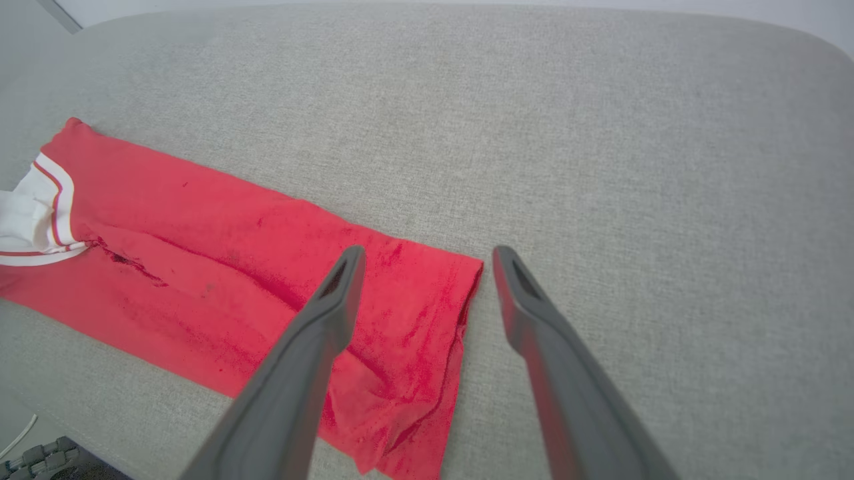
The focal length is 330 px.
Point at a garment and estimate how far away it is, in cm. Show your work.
Position in the image: (161, 254)
Endpoints: (202, 384), (270, 190)
Span in pixels = sqrt((270 - 202)**2 + (384 - 190)**2) = 206 px
Actual span ~ 13.5 cm
Depth = focal length * actual span / span in pixels = 330 * 13.5 / 206 = 21.6 cm
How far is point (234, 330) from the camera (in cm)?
20.2
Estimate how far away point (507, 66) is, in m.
0.28
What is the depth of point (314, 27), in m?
0.37
